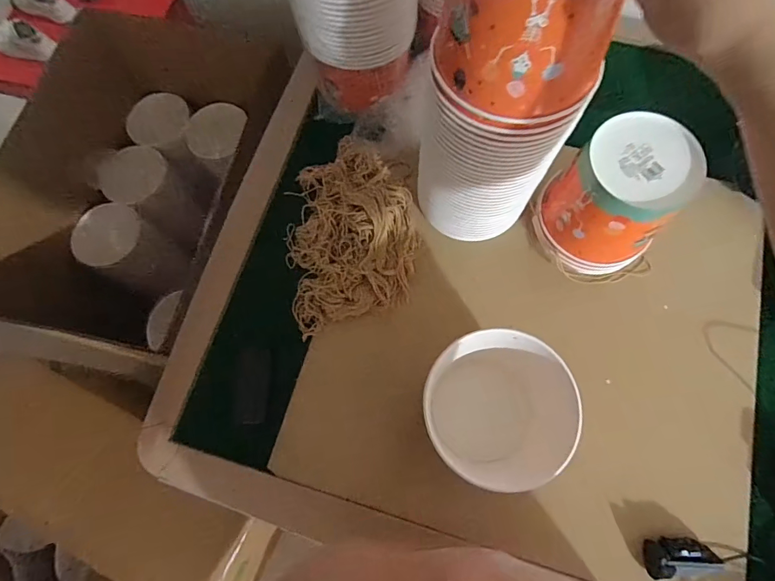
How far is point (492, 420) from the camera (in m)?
0.452
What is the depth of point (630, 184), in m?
0.499
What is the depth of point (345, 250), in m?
0.619
